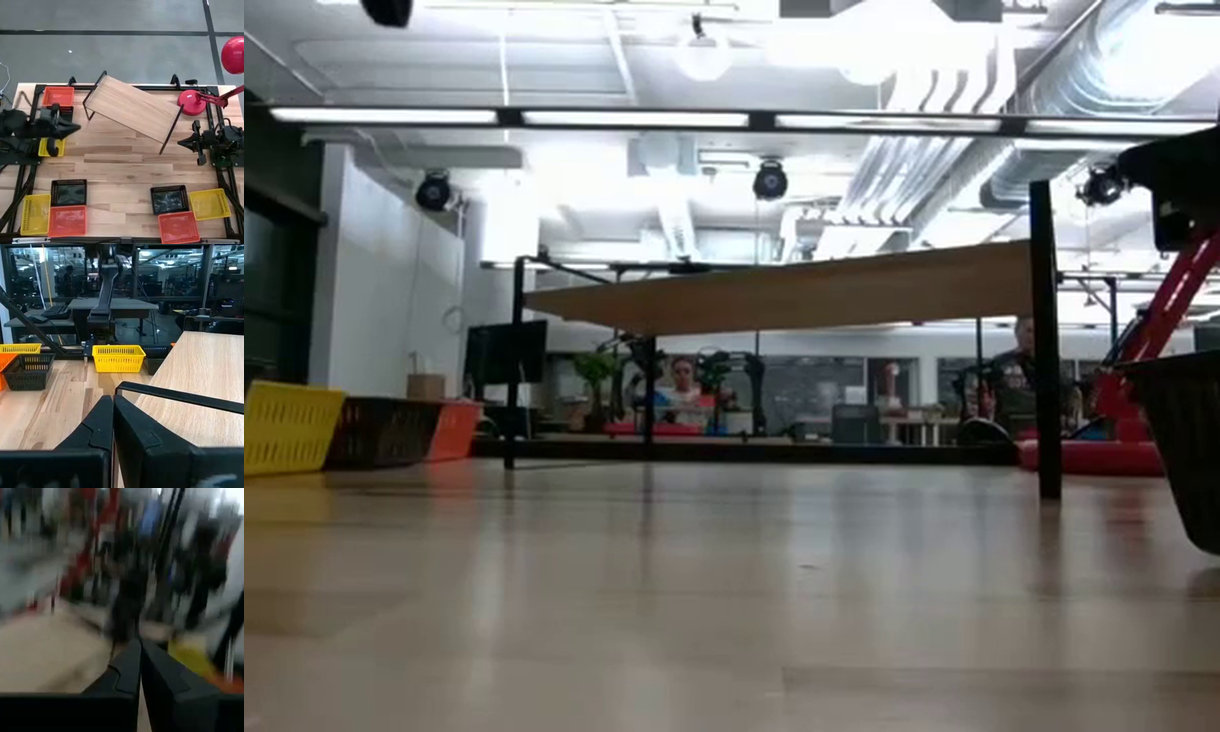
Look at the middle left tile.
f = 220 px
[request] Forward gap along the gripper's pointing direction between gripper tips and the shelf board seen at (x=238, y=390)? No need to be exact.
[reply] 10 centimeters
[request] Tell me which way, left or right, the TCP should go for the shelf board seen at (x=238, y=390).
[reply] right
